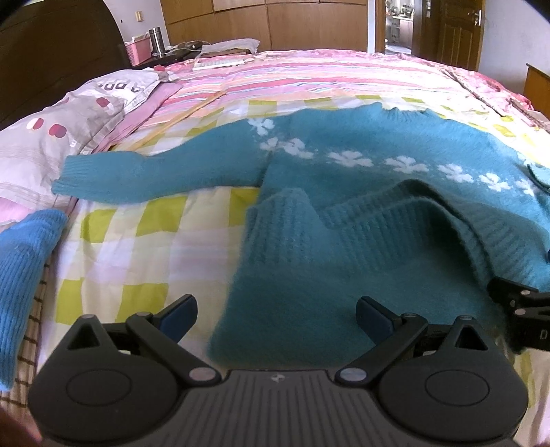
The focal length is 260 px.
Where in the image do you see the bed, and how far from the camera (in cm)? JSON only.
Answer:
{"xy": [144, 241], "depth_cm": 24.6}

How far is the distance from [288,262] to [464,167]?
0.299 m

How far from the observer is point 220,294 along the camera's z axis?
0.661 feet

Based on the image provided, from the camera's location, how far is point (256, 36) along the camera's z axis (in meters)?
1.596

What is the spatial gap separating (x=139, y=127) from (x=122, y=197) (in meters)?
0.327

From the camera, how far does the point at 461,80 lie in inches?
24.58

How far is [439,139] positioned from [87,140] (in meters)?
0.612

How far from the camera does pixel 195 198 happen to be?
0.897 ft

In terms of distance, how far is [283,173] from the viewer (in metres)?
0.256

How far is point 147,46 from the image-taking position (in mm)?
990

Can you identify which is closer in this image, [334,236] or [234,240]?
[334,236]

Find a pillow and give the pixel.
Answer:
(52,138)

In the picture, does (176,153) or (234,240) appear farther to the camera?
(176,153)

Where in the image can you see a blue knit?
[21, 275]

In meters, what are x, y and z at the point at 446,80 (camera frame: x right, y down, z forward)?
(0.570, -0.530, 0.600)

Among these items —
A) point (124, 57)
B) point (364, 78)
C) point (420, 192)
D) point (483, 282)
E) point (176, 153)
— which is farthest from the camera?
point (124, 57)

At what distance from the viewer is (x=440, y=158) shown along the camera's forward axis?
0.285 metres

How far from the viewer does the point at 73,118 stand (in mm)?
332

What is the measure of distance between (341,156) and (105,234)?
11.95 inches

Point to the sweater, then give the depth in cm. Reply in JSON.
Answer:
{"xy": [344, 275], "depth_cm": 18.1}

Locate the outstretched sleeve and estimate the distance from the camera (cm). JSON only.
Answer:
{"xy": [138, 175], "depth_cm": 30.3}

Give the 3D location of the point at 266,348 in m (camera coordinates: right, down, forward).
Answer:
(-0.006, 0.064, 0.140)
